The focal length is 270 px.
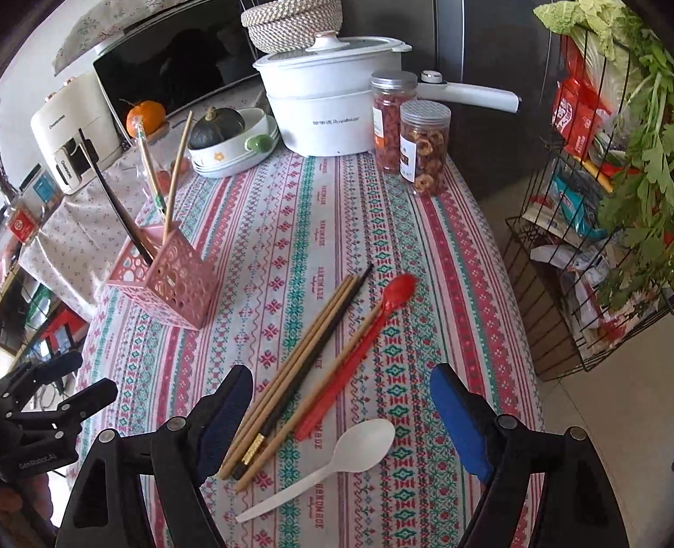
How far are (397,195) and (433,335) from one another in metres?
0.197

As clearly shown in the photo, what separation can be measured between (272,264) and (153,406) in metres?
0.217

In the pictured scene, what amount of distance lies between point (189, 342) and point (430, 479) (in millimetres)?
273

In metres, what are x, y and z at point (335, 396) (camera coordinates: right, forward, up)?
(-0.002, 0.212, -0.103)

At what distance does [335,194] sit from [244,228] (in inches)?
5.18

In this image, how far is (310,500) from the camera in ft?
0.524

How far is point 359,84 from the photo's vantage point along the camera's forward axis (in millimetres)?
296

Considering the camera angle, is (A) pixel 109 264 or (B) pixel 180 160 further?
(A) pixel 109 264

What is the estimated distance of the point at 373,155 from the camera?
40.8 centimetres

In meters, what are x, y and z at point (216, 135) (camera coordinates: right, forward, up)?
(-0.198, 0.377, 0.233)

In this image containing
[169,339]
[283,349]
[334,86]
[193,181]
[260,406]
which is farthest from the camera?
[193,181]

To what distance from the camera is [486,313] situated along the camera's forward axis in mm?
228

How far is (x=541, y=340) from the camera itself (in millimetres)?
380

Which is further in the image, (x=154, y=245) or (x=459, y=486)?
(x=154, y=245)

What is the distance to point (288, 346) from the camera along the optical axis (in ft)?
0.813

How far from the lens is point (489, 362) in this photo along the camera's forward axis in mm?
200

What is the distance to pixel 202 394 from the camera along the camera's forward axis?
22.8 cm

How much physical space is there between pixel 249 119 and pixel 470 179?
0.551 meters

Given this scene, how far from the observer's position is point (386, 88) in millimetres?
267

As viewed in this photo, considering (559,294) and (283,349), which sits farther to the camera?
(559,294)

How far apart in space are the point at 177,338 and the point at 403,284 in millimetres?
257

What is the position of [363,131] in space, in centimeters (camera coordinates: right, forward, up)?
(3.7, 36.0, 21.0)

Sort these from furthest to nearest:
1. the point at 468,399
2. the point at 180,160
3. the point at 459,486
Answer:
1. the point at 180,160
2. the point at 459,486
3. the point at 468,399
